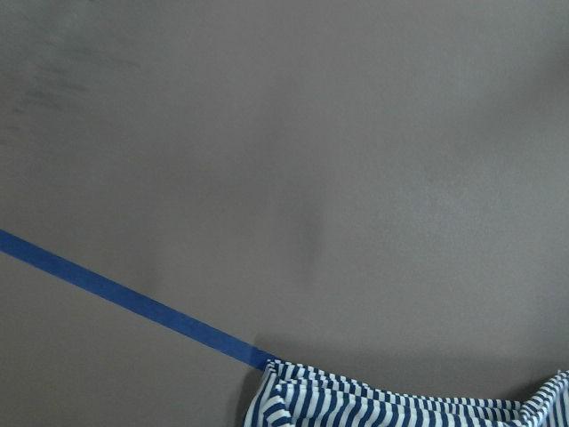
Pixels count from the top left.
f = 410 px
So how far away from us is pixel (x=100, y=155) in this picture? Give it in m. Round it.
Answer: It's 0.23 meters away.
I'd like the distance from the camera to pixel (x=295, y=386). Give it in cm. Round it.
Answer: Maybe 21 centimeters.
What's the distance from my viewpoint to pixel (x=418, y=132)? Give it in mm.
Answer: Looks like 269 millimeters.
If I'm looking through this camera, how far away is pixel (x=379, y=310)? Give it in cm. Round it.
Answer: About 25 centimeters from the camera.
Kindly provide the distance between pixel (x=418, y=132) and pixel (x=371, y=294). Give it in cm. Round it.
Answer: ~11 centimeters
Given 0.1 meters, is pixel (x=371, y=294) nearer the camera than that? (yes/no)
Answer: No
